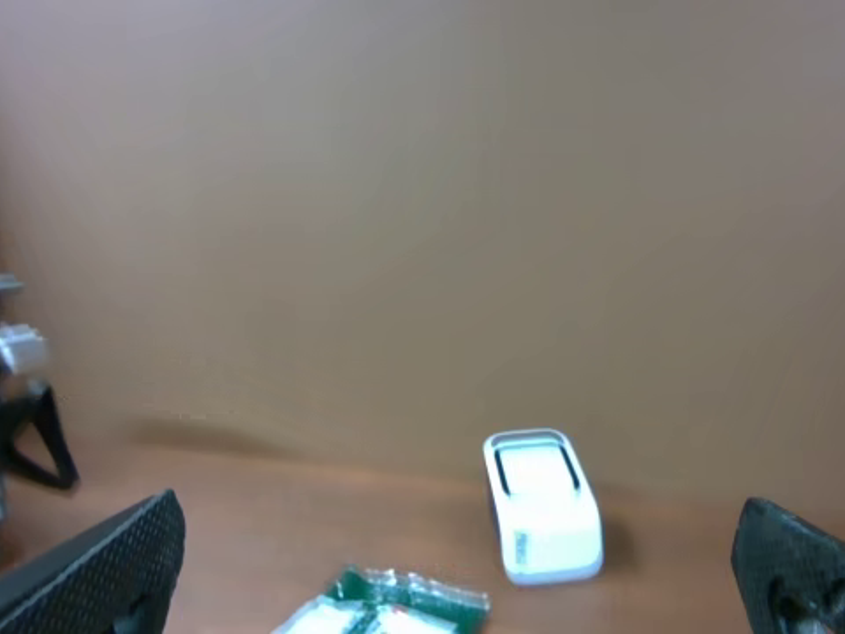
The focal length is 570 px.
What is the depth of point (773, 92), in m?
0.511
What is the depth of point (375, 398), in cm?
72.1
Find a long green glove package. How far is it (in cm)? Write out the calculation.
Position in the image: (377, 601)
Endpoints: (314, 600), (486, 600)
Apparent size = 486 - 314 = 172 px
Physical size ≈ 14.6 cm
Depth = focal length * physical size / apparent size = 570 * 14.6 / 172 = 48.4 cm
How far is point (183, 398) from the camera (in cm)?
83.3
